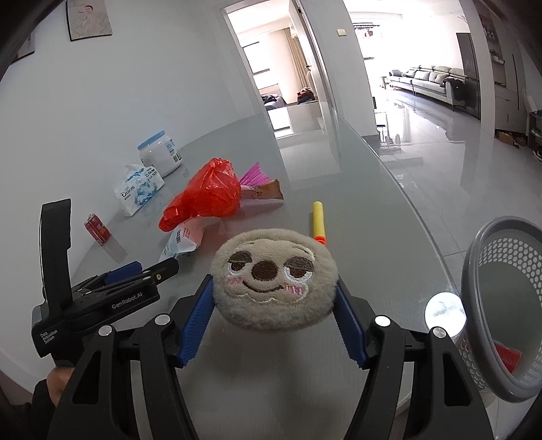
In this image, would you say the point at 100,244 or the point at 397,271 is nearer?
the point at 397,271

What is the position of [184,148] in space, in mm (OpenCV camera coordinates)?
(-474, -448, 996)

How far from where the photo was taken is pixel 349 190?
0.937 ft

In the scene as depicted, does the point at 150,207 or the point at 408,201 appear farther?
the point at 150,207

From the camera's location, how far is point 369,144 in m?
2.00

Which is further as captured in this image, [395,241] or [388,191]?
[388,191]

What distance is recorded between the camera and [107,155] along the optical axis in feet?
2.11

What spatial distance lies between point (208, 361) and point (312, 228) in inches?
7.49

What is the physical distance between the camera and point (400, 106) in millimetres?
2924

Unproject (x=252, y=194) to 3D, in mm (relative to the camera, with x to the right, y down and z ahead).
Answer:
(-28, -52, 292)

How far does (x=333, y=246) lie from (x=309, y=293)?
0.13 m

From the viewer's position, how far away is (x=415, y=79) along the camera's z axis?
3.16 metres

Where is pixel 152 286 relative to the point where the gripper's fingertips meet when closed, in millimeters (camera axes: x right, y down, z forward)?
(-96, 8, 13)

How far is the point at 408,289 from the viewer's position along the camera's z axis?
0.509 ft

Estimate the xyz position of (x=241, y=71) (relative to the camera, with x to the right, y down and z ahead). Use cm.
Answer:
(-32.4, -168.6, 171.6)

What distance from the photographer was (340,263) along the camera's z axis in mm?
203

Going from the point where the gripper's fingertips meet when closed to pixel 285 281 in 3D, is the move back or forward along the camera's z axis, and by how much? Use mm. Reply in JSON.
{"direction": "back", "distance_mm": 27}

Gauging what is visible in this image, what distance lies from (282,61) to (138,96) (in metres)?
5.33

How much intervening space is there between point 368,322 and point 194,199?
0.787 feet

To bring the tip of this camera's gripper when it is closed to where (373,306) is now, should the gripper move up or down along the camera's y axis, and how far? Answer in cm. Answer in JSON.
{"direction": "down", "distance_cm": 2.9}

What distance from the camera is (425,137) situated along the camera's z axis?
5.988 ft

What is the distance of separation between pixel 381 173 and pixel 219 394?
1.181 feet

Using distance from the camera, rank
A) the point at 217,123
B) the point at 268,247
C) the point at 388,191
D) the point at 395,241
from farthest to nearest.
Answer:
1. the point at 217,123
2. the point at 388,191
3. the point at 395,241
4. the point at 268,247

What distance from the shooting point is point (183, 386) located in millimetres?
148

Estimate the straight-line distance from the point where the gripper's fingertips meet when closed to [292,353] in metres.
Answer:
0.07

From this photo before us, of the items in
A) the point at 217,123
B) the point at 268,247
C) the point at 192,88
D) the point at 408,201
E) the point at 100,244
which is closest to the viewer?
the point at 268,247

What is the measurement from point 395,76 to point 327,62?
468.0cm
